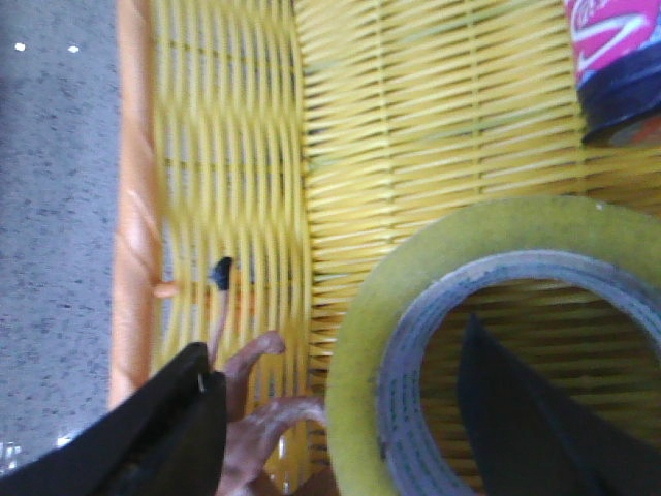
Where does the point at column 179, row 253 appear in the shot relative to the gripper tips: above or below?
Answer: above
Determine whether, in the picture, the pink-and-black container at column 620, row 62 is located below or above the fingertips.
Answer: above
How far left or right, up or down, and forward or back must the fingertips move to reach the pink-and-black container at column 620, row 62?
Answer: 8 cm right, 7 cm up and 5 cm forward
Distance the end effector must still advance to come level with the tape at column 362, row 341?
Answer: ~3 cm
